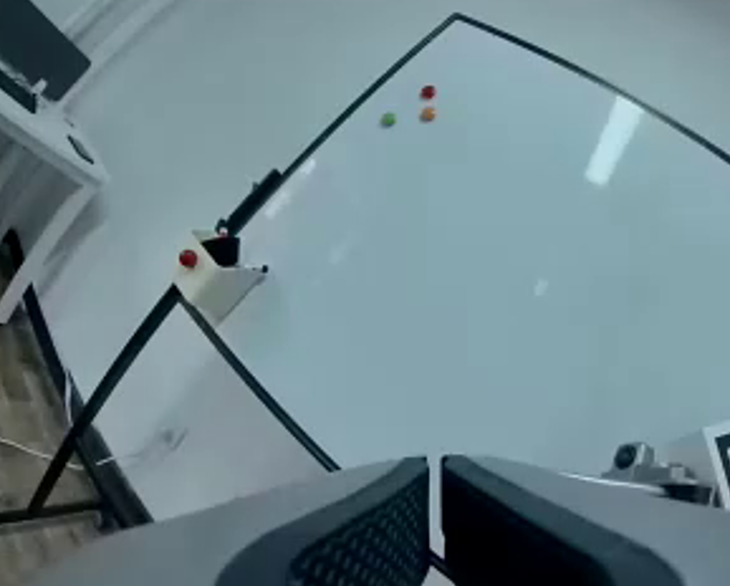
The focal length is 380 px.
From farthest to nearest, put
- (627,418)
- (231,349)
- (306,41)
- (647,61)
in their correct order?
(306,41), (647,61), (231,349), (627,418)

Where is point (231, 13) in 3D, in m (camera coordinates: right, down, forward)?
(-0.735, -1.411, 1.680)

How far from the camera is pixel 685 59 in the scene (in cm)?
91.6

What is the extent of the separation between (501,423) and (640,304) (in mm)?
289

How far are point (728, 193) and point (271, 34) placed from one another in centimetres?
180.1

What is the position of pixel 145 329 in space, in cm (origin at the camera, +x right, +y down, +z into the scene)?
(-46.0, 7.8, 76.5)

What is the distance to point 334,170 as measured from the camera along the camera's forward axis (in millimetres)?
730

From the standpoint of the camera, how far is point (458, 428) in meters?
0.543

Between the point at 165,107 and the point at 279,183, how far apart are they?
4.125 feet

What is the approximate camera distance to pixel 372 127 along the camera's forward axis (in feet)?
2.402

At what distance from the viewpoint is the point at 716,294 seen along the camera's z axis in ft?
1.512

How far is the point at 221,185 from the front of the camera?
1317 millimetres

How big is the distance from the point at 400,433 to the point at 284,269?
35.3 centimetres

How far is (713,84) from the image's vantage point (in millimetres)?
864

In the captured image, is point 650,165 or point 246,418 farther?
point 246,418

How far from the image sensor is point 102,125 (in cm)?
168.2

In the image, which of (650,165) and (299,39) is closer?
(650,165)

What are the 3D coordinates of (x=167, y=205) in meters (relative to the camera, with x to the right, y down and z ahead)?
(-0.746, -0.318, 1.373)

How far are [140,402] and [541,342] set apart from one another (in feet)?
4.008

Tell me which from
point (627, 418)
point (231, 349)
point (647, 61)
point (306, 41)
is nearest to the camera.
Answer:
point (627, 418)

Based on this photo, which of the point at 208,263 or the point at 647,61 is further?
the point at 647,61

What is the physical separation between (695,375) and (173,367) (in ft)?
4.340

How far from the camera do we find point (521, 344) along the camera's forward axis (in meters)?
0.545
